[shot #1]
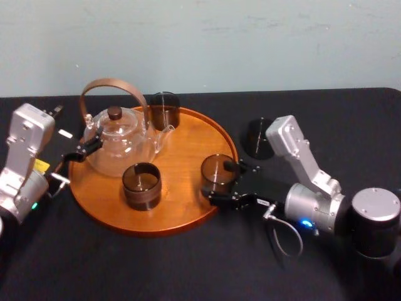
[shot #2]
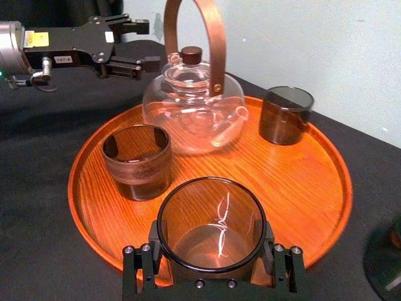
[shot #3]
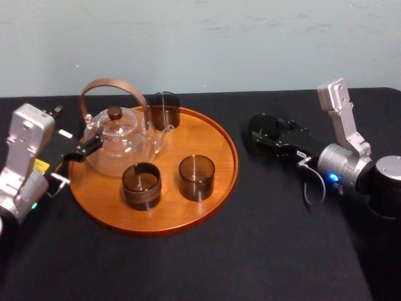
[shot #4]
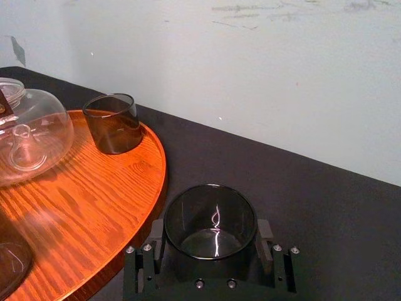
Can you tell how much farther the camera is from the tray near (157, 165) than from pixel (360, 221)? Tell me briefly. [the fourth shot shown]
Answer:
0.074 m, approximately.
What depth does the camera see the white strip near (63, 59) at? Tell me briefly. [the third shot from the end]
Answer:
Around 0.292 m.
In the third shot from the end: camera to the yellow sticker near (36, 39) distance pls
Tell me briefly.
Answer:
Approximately 0.285 m.
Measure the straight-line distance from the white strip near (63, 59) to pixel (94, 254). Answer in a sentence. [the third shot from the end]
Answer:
My estimate is 0.226 m.
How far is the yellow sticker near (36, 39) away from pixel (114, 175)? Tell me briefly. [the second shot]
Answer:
Estimated: 0.191 m.
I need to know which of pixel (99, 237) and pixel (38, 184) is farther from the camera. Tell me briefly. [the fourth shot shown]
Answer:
Farther: pixel (38, 184)
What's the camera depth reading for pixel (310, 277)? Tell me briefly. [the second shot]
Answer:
0.213 m from the camera.
